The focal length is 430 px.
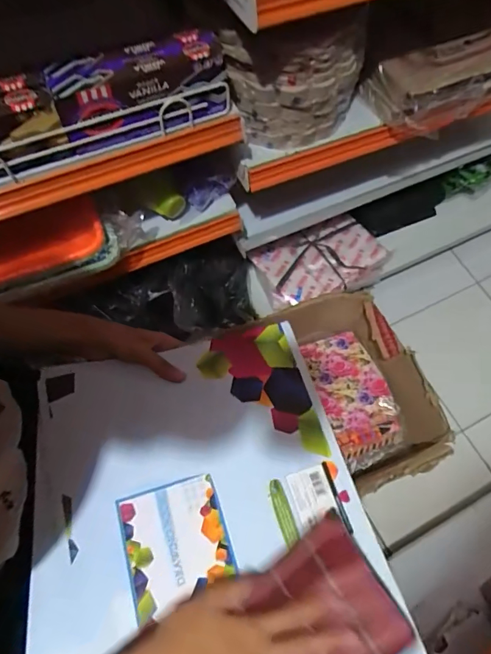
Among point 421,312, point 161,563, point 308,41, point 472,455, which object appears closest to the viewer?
point 161,563

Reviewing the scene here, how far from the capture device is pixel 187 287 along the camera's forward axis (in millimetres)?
935

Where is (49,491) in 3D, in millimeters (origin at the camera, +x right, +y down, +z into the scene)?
(-196, 164, 427)

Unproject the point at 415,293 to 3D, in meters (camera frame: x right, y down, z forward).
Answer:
(0.523, -0.102, 1.315)

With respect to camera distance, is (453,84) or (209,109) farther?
(453,84)

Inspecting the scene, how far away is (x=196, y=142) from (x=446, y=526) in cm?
84.3

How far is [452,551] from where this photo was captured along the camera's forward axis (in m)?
0.824

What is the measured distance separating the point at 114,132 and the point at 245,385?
347 mm

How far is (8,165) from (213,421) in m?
0.381

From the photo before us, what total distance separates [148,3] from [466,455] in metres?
1.101

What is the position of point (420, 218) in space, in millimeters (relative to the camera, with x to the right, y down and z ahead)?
(452, -279, 1107)

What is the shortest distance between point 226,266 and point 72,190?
450mm

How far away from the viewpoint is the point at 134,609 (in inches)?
15.27

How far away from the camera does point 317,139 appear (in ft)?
2.287

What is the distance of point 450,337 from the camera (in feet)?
3.849

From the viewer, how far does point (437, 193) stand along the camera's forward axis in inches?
42.47

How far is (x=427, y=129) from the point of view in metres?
0.713

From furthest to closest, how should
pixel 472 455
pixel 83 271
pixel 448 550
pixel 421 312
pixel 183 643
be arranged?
1. pixel 421 312
2. pixel 472 455
3. pixel 448 550
4. pixel 83 271
5. pixel 183 643

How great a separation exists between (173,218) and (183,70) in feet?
0.850

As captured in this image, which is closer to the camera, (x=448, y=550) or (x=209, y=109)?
(x=209, y=109)

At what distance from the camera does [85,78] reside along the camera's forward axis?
0.481 m

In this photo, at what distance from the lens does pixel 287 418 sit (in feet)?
1.599

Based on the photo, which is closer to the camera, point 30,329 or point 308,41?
point 30,329
